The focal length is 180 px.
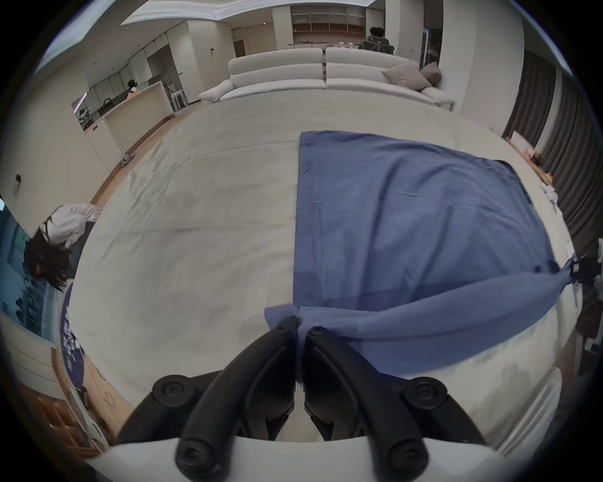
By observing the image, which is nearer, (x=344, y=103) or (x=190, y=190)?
(x=190, y=190)

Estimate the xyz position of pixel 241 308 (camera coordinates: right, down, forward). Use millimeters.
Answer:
(-64, 71, 175)

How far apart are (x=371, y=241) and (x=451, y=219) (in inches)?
5.95

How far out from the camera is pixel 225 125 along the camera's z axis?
443mm

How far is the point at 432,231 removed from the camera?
0.663 ft

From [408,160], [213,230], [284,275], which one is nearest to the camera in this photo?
[284,275]

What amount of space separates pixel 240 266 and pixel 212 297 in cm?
5.0

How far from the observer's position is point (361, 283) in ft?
0.575

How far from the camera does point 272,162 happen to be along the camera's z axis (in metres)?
0.297

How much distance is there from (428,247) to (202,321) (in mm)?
286

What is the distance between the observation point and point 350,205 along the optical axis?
23.2 centimetres

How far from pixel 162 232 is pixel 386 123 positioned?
570 mm

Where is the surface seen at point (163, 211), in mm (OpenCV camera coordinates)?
(-258, -56, 266)

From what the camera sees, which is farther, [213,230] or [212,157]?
[212,157]

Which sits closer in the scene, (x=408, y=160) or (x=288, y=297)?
(x=288, y=297)

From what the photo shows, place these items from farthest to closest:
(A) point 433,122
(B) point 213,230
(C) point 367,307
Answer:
(A) point 433,122 > (B) point 213,230 > (C) point 367,307

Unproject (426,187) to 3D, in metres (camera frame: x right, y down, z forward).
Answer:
(0.212, -0.093, 0.246)

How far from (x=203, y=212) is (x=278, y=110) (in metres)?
0.427

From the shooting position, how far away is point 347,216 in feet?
0.726

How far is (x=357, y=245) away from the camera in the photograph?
0.646ft

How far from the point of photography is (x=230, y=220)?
236 mm

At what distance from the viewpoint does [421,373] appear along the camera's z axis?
4.52 inches

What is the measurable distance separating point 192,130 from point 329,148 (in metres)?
0.528
